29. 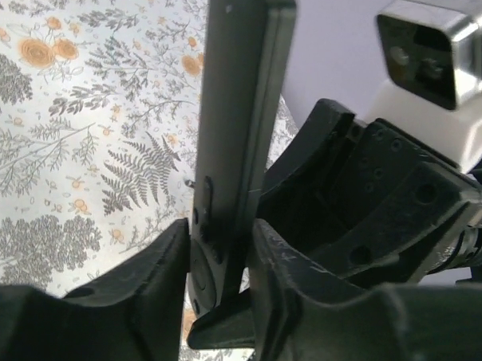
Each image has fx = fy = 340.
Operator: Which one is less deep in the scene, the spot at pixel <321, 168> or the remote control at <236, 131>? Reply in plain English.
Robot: The remote control at <236, 131> is nearer the lens.
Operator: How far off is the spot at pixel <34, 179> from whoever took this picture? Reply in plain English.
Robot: Roughly 15.0 inches.
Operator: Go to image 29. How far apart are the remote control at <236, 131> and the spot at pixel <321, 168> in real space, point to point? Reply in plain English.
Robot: They're about 3.4 inches apart.
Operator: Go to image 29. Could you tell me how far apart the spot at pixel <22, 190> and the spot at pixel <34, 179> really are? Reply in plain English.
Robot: Roughly 0.8 inches in a straight line.
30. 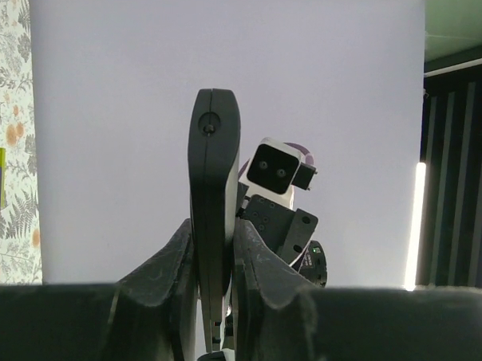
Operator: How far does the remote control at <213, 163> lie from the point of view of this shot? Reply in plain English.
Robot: Maybe 3.4 inches.
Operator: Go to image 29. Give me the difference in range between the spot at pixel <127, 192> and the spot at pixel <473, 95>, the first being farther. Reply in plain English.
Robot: The spot at pixel <127, 192> is farther by 12.6 inches.
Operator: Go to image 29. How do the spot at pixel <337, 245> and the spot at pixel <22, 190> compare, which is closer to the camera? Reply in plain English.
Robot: The spot at pixel <337, 245> sits closer.
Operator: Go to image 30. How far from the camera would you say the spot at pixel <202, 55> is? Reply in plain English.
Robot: The depth is 31.6 inches.
